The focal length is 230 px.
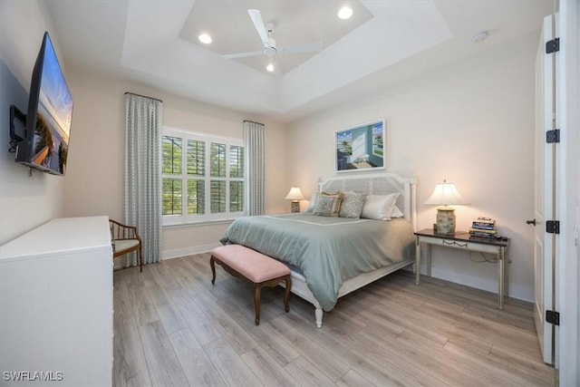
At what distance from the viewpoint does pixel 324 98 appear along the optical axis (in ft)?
12.7

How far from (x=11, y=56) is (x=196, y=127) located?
9.29 feet

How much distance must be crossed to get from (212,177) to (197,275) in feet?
6.31

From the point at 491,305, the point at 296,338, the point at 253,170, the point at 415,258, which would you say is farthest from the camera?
the point at 253,170

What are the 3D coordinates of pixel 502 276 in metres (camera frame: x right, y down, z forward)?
(2.03, 0.80, 2.16)

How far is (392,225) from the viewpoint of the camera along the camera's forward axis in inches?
112

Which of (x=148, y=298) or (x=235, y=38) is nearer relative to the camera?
(x=148, y=298)

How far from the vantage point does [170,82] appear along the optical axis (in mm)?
3330

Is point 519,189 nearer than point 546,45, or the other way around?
point 546,45

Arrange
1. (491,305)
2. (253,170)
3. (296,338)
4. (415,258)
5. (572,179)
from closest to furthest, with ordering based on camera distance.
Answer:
(572,179)
(296,338)
(491,305)
(415,258)
(253,170)

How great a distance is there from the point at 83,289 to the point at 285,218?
7.24ft

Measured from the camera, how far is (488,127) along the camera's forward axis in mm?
2576

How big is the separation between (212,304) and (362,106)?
359cm

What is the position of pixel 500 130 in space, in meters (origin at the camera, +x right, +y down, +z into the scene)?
(2.33, -0.69, 2.50)

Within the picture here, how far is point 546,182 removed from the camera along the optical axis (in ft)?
4.79

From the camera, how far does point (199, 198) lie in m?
4.20

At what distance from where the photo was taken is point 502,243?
7.13 ft

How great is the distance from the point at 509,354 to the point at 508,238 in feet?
4.28

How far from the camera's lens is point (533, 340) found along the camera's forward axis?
66.7 inches

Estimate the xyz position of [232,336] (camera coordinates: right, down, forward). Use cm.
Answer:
(-45, 112, 177)

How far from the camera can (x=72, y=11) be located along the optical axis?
2.06 metres

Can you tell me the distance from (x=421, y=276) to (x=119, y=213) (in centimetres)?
438

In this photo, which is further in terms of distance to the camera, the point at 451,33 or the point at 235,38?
the point at 235,38
